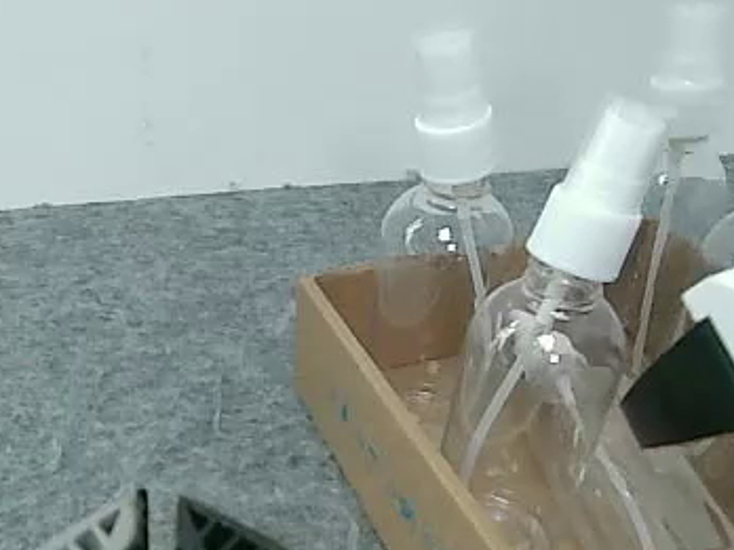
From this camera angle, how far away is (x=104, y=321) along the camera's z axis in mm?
401

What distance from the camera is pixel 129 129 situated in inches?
18.94

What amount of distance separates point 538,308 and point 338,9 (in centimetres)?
25.9

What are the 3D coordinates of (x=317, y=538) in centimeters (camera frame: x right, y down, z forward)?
(-1.6, 8.8, 31.3)

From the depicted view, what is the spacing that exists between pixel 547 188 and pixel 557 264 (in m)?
0.292

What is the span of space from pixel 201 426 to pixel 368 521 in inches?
2.96

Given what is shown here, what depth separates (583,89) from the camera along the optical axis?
21.24 inches

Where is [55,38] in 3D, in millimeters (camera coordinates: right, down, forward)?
(-147, -112, 448)

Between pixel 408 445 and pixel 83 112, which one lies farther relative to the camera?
pixel 83 112

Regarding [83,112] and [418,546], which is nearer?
[418,546]

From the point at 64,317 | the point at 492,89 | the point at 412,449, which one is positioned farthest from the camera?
the point at 492,89

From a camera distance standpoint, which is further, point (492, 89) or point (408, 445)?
point (492, 89)

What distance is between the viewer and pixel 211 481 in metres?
0.329

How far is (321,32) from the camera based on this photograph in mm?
482

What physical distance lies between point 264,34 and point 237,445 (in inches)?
8.72

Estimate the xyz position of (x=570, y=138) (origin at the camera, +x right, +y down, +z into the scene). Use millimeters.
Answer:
(111, -75, 554)

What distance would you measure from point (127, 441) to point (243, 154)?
20.6 centimetres

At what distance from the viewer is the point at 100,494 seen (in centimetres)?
31.8

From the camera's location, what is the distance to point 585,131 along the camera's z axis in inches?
21.83

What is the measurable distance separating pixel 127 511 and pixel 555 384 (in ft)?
0.579

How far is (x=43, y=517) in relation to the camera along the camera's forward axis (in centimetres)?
30.6

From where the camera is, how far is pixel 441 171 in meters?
0.284

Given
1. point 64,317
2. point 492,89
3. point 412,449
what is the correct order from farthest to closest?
1. point 492,89
2. point 64,317
3. point 412,449
